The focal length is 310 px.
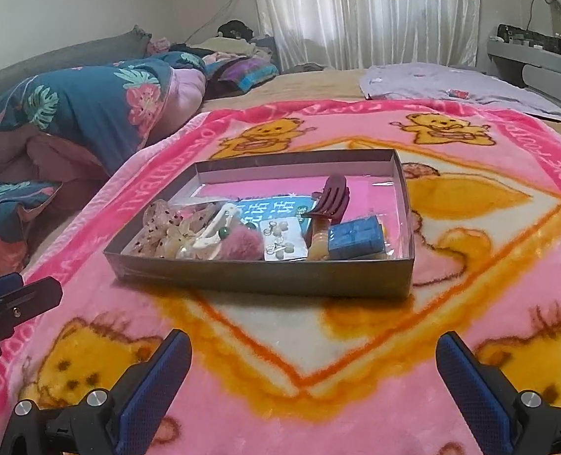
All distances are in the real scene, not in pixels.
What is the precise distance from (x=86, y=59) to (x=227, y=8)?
1.564 m

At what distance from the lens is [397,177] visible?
338 mm

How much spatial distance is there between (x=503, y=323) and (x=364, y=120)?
53.6cm

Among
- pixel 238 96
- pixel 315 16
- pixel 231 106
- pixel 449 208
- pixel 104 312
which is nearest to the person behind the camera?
pixel 104 312

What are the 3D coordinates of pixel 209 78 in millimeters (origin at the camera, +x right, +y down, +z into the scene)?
(-347, -699, 1274)

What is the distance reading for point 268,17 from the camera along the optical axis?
231.2 centimetres

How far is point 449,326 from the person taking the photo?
183 mm

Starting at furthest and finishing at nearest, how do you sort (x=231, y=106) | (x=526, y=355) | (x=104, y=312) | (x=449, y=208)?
(x=231, y=106) > (x=449, y=208) > (x=104, y=312) > (x=526, y=355)

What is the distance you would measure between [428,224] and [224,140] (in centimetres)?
50.6

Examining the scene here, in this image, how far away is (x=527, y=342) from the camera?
148 millimetres

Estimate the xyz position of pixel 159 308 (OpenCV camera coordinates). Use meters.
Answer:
(-0.113, 0.072, 0.257)

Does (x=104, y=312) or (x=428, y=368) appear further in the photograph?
(x=104, y=312)

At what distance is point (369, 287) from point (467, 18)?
3029 mm

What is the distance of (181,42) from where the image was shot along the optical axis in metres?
2.317

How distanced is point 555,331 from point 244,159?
0.428 meters

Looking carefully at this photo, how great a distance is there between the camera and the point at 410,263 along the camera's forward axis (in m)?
0.197

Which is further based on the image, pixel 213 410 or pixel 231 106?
pixel 231 106

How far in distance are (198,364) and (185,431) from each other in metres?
0.053

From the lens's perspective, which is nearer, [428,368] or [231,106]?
[428,368]

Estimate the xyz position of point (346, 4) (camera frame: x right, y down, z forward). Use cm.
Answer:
(50.3, -197.6, 209.0)

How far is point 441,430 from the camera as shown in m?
0.124

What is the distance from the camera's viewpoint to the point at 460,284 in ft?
0.698

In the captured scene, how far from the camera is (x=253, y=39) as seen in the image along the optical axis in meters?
2.391
